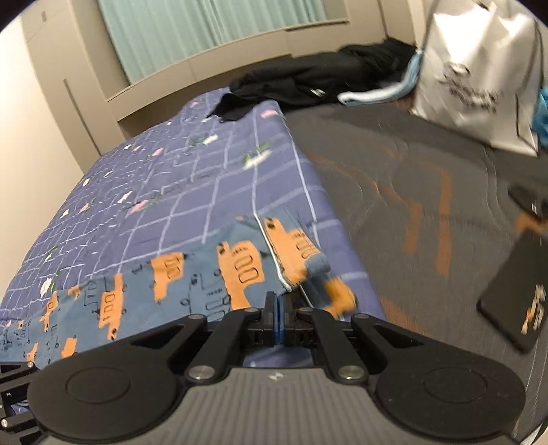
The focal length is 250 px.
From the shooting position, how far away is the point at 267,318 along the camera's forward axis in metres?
0.099

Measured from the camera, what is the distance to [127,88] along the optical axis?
1382 millimetres

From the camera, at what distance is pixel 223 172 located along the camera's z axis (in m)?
0.426

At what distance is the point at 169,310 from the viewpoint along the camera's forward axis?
8.81 inches

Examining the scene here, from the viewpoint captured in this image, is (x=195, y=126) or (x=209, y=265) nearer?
(x=209, y=265)

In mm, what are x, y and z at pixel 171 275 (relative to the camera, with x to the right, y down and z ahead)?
(-114, 40, 258)

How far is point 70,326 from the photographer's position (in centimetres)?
24.3

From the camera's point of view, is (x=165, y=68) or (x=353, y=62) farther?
(x=165, y=68)

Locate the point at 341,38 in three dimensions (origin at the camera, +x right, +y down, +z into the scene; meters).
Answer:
(0.461, -1.413, 1.342)

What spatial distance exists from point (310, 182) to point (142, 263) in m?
0.235

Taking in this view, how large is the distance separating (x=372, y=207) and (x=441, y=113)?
33.9cm

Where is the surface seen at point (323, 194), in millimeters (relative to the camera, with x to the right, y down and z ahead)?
(54, -51, 288)

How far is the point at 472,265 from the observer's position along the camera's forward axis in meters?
0.203

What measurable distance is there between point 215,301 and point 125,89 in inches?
76.89

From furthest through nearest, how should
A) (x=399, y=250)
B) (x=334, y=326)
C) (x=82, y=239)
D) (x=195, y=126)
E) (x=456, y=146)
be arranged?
(x=195, y=126) → (x=82, y=239) → (x=456, y=146) → (x=399, y=250) → (x=334, y=326)

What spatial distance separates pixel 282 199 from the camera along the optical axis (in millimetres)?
300

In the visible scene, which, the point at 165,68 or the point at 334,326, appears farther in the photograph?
the point at 165,68

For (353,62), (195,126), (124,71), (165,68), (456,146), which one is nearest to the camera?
(456,146)

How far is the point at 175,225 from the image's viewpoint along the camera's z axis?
1.120ft

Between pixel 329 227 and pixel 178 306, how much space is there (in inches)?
6.57

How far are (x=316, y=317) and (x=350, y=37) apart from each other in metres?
1.986

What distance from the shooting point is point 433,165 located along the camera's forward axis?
1.127ft

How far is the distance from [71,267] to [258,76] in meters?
0.850
